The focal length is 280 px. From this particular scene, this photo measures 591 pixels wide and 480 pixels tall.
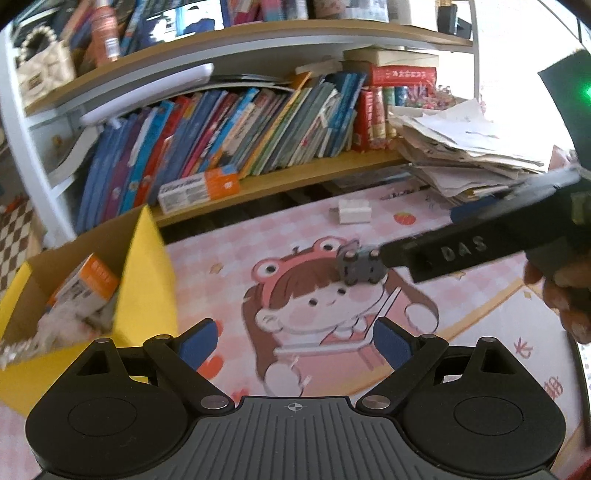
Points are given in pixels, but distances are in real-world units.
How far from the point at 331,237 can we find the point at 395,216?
122 mm

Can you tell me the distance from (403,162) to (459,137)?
0.17m

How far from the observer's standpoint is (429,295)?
0.30 m

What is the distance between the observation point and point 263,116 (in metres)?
0.48

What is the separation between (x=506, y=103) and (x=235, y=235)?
695 millimetres

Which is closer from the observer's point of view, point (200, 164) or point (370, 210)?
point (370, 210)

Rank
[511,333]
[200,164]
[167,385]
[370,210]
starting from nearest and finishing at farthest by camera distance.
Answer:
[167,385]
[511,333]
[370,210]
[200,164]

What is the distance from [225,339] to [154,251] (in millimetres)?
138

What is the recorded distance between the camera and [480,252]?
10.1 centimetres

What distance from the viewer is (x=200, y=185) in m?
0.45

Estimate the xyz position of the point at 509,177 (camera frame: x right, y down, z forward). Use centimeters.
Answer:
(39.9, -14.5, 38.7)

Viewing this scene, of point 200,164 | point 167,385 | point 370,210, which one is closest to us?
point 167,385

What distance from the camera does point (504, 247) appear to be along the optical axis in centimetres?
9.4

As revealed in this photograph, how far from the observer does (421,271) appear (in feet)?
0.40

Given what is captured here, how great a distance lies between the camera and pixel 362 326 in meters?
0.28

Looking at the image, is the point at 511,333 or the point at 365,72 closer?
the point at 511,333

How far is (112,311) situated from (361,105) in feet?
1.90

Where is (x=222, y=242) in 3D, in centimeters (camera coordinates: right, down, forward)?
(-12.0, -2.0, 43.5)

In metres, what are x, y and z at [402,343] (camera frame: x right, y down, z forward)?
(0.042, 0.035, 0.101)

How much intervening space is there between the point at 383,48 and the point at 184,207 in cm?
52.9

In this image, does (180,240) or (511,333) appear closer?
(511,333)

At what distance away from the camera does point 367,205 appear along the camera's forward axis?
1.399 feet

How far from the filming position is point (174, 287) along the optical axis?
1.169 ft
